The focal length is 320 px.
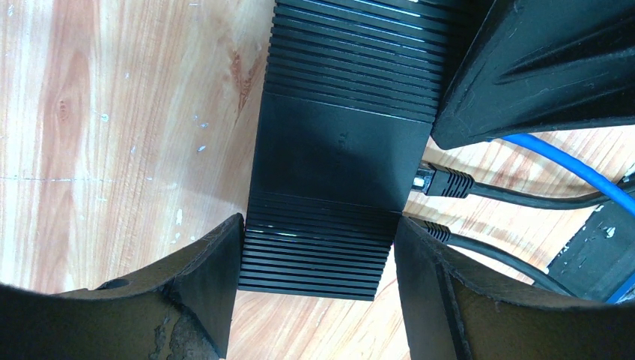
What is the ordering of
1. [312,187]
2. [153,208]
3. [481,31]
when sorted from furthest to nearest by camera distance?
[153,208] > [312,187] > [481,31]

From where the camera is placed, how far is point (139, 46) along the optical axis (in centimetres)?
12.4

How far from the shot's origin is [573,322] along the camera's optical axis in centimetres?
4.6

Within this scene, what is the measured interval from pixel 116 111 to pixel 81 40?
0.091 feet

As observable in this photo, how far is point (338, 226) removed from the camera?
13.7 centimetres

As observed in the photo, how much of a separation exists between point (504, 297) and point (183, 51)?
133 mm

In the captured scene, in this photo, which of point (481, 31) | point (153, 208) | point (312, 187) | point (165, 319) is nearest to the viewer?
point (165, 319)

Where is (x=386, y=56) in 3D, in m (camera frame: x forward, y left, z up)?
(0.111, -0.022, 0.043)

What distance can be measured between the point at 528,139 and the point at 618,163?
0.066m

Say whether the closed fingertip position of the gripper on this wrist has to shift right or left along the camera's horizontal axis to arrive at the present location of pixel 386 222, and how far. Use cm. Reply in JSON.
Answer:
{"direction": "right", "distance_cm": 2.8}

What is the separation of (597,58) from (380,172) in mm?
73

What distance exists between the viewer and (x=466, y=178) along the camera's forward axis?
15.1cm

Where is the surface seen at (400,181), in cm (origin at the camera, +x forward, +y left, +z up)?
(13.1, -3.1, 0.1)

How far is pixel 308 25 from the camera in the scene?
0.344 ft

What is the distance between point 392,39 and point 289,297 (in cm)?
14.5

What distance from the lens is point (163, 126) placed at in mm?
138

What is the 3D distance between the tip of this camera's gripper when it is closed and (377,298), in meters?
0.076

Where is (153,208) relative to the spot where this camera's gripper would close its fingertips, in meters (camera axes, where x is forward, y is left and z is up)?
(0.004, 0.080, 0.005)

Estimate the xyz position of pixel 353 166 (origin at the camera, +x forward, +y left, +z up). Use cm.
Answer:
(12.7, -1.2, 0.7)

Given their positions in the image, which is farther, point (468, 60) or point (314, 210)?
point (314, 210)

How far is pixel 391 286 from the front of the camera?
19.1 centimetres

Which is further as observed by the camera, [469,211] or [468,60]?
[469,211]

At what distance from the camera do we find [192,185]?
0.151 meters

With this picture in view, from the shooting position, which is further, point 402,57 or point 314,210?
point 314,210

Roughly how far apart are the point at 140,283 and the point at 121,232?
0.105 meters

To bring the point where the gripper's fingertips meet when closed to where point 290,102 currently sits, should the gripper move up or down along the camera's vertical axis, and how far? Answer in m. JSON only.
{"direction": "up", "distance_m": 0.046}

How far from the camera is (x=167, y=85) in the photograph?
0.132m
